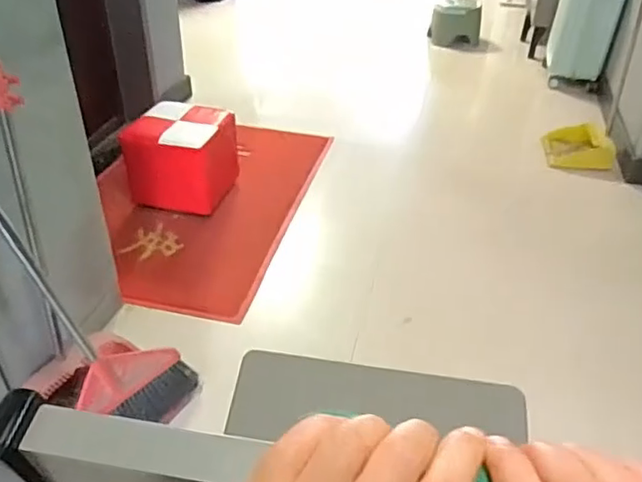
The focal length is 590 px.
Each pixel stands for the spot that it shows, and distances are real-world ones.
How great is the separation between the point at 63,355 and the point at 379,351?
0.730m

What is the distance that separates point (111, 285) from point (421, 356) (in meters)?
0.816

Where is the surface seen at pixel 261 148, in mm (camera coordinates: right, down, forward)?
(-238, -364, 2315)

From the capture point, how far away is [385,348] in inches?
58.18

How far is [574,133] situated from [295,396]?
185.6 cm

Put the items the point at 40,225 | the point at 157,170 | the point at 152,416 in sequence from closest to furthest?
the point at 40,225
the point at 152,416
the point at 157,170

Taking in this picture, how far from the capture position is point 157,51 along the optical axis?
2.338m

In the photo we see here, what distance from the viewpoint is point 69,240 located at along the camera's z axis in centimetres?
118.6

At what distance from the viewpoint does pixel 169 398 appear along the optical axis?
124.3cm

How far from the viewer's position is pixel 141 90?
2.337 m

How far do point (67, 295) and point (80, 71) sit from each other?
118.7 cm

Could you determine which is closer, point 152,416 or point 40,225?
point 40,225

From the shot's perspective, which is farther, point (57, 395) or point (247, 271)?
point (247, 271)

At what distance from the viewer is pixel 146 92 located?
2.360 meters

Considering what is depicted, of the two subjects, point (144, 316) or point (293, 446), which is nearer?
point (293, 446)

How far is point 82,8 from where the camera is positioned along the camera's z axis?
6.618 ft

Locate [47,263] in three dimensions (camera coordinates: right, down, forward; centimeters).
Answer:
(-51.4, 4.1, 109.0)

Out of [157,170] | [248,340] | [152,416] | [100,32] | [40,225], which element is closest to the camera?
[40,225]

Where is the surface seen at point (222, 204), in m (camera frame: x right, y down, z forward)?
(-0.325, -0.119, 1.929)

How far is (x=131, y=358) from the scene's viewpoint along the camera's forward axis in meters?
1.168

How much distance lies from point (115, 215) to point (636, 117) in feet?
5.985

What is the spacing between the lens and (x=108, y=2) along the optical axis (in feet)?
6.883

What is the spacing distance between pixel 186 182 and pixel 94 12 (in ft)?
2.513
